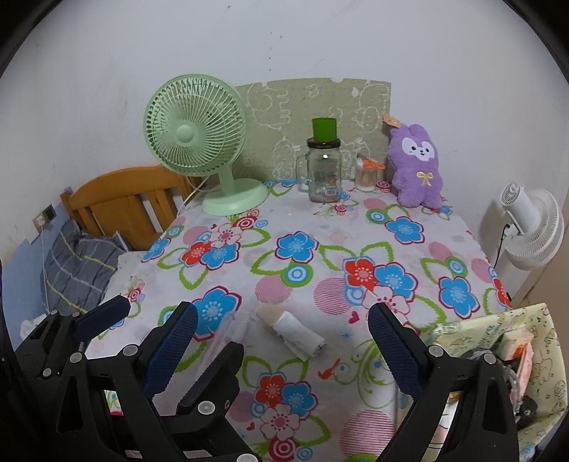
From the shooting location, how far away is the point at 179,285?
33.1 cm

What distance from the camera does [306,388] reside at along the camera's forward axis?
19.7 cm

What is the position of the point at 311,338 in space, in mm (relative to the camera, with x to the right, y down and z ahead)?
(32, 104, 224)

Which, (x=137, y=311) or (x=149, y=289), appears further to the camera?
(x=149, y=289)

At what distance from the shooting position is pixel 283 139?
0.54 metres

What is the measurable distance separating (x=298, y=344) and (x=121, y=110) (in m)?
0.83

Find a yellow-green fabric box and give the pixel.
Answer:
(498, 327)

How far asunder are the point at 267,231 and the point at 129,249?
0.77m

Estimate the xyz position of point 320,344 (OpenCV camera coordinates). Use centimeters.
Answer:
(4.1, 11.0, 21.9)

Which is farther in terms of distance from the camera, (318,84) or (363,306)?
(318,84)

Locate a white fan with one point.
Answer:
(530, 227)

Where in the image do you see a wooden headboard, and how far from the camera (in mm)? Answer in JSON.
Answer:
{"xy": [125, 199], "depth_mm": 683}

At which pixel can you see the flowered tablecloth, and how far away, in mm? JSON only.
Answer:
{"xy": [295, 249], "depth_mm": 371}

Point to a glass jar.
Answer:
[324,171]

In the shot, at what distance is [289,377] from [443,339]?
161 millimetres

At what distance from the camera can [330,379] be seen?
20.1 cm

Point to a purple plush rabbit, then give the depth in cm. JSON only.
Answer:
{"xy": [416, 171], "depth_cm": 40.3}

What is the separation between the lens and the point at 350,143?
1.688 feet

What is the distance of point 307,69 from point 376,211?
38.2 centimetres

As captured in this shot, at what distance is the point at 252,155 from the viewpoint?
0.57 metres

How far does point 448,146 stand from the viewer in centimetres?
44.5

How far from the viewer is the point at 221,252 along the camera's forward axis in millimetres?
386
